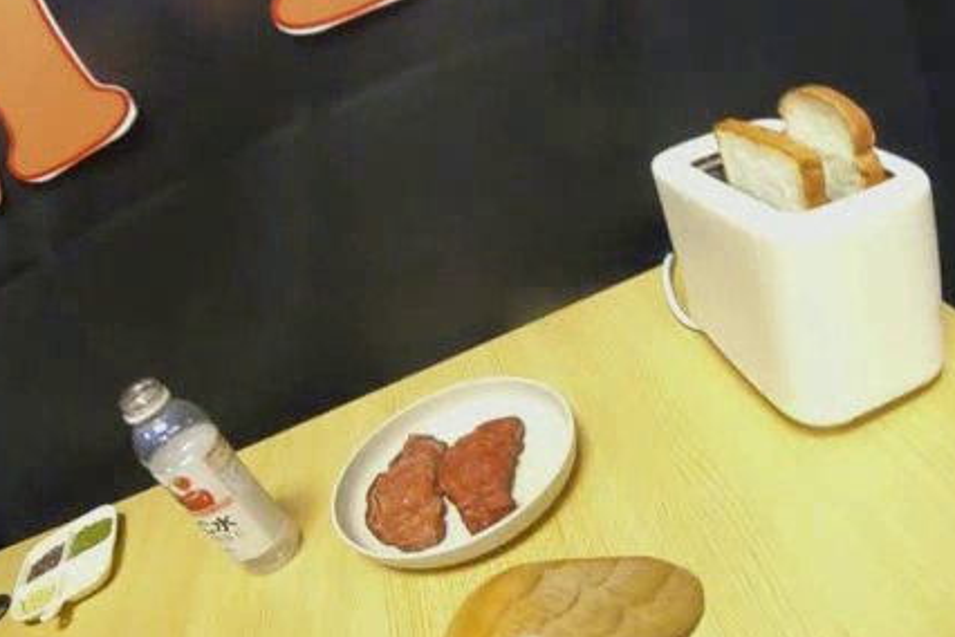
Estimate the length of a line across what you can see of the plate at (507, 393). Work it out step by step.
Real size ≈ 20.4 cm
Edges: (338, 534), (573, 417)
Apparent size = √((573 - 338)² + (534 - 417)²) = 263 px
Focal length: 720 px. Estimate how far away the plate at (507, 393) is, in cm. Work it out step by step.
Distance from the camera = focal length × real size / apparent size = 720 × 20.4 / 263 = 55.8 cm
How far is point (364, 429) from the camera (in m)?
0.691
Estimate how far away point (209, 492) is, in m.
0.500
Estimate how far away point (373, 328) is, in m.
0.756
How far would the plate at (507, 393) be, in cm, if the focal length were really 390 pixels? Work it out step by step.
Distance from the camera = focal length × real size / apparent size = 390 × 20.4 / 263 = 30.3 cm
